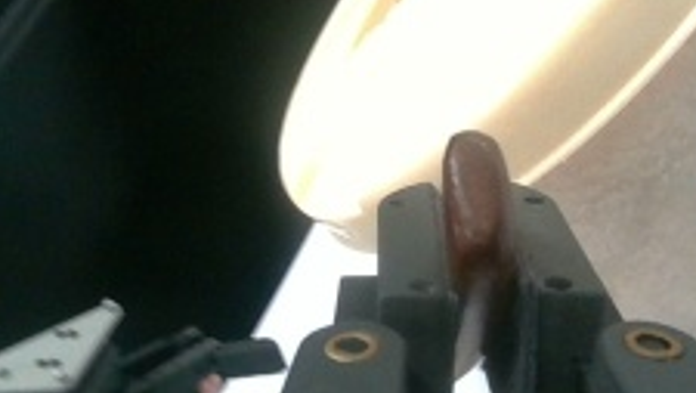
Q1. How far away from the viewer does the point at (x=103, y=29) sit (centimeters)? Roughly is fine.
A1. approximately 117 cm

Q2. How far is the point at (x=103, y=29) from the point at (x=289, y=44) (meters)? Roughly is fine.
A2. approximately 0.34 m

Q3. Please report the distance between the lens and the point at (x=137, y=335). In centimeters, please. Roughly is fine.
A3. approximately 121 cm

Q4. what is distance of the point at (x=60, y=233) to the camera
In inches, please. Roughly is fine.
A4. approximately 45 in

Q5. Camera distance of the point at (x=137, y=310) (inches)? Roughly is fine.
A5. approximately 47 in

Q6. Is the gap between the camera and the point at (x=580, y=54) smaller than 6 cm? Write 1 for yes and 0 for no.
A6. 0

